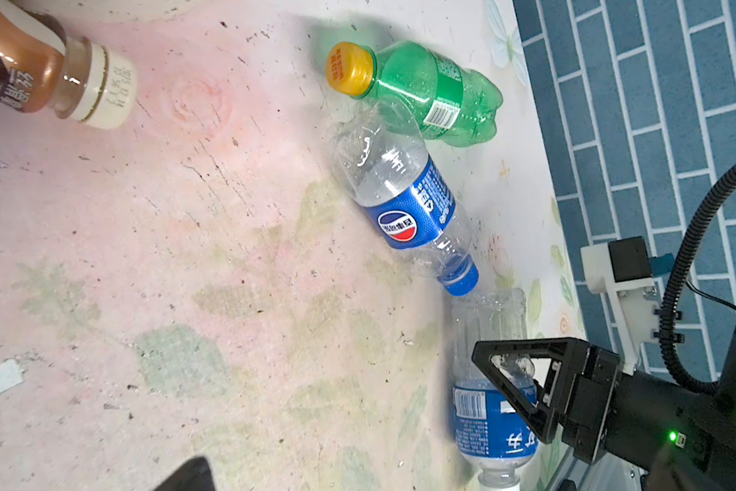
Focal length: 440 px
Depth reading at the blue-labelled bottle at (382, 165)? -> Roughly 285 mm from the viewpoint.
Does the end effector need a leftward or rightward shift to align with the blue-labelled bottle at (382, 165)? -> left
